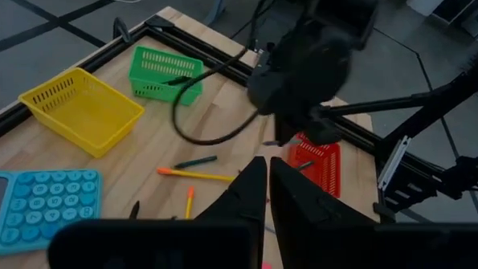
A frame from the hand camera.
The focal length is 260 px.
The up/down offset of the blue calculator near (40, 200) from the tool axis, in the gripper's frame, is sixteen centimetres down.
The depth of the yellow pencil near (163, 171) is forty-seven centimetres.
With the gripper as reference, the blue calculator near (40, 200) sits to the left.
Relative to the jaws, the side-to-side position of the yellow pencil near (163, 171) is sixteen centimetres to the left.
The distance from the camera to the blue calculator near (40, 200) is thirty-five centimetres.
